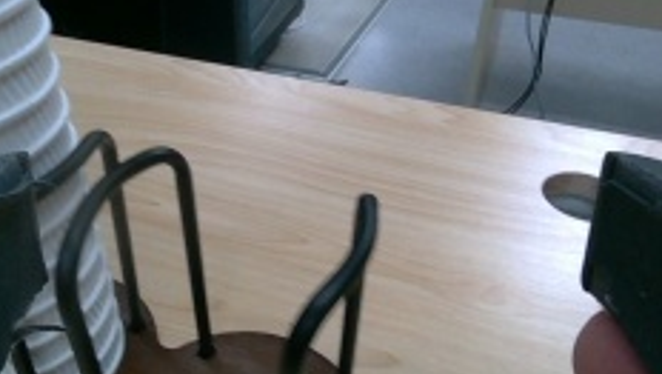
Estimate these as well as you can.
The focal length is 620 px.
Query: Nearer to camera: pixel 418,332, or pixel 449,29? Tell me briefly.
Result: Closer: pixel 418,332
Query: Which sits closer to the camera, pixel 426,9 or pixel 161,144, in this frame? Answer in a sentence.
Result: That would be pixel 161,144.
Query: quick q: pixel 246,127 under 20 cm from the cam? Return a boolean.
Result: False
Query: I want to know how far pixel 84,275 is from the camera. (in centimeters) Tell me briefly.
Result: Somewhere near 22.9 cm.
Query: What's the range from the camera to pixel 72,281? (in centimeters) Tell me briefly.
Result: 16.8 cm.
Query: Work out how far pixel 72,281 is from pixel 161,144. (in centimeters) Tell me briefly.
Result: Looks like 27.7 cm.
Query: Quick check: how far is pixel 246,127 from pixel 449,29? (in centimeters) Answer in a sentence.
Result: The distance is about 189.6 cm.
